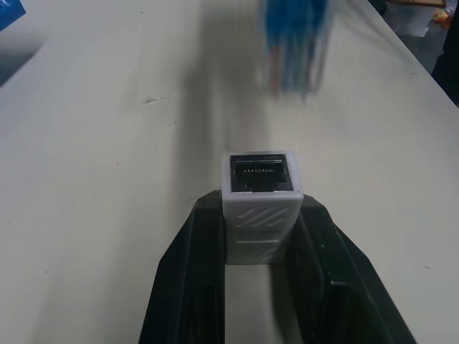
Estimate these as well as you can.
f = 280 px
(1) check: width of the small white boxy plastic coupler < 4 cm?
Solution: Yes
(2) Find the depth of the small white boxy plastic coupler. (in cm) Reply in plain English.
Solution: Around 7.2 cm.
